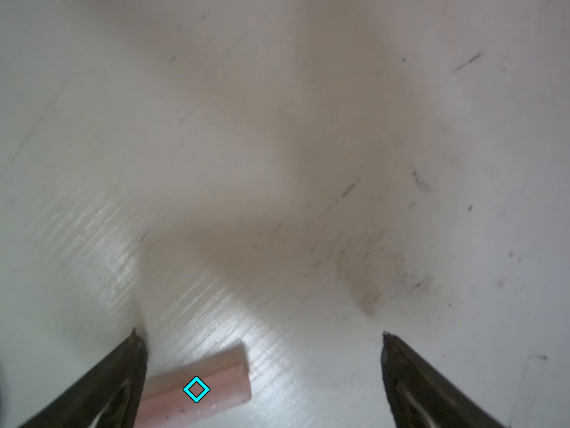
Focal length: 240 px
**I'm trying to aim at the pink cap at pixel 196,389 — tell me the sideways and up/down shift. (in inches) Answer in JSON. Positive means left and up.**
{"left_in": 1.1, "up_in": -0.9}

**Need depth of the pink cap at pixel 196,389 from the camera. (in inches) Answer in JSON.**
{"value_in": 4.1}

